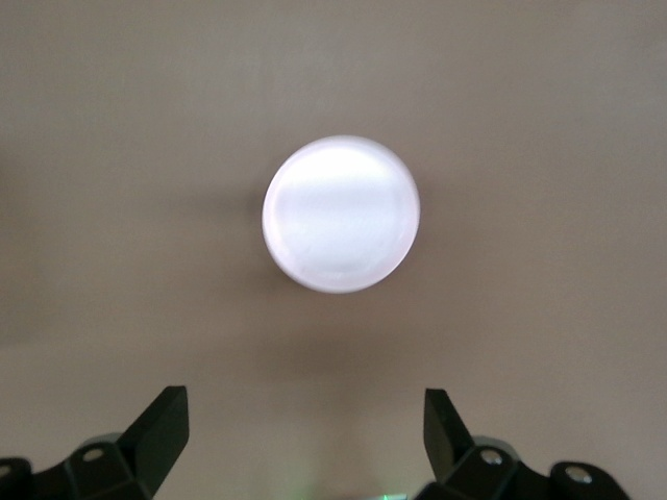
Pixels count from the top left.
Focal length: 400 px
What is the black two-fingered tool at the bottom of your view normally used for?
It is normally used for grasping and moving objects.
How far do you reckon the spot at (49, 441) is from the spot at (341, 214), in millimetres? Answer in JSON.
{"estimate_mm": 509}
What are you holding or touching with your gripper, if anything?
I don't appear to be holding or touching anything.
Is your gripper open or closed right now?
It is open.
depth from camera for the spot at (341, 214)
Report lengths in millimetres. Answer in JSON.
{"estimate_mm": 494}
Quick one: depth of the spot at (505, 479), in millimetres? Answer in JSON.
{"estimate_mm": 97}
